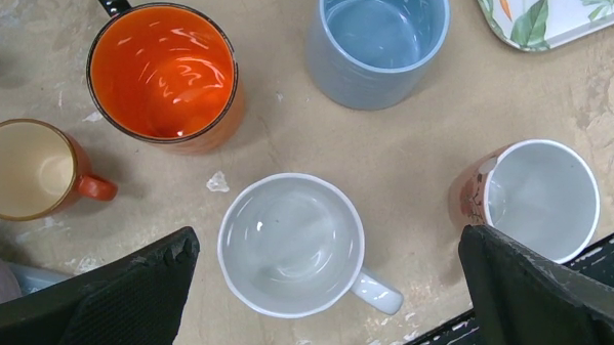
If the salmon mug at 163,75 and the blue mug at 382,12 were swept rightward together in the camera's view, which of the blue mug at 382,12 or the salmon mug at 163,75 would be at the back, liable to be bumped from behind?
the salmon mug
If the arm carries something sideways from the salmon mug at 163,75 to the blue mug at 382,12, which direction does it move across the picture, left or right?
right
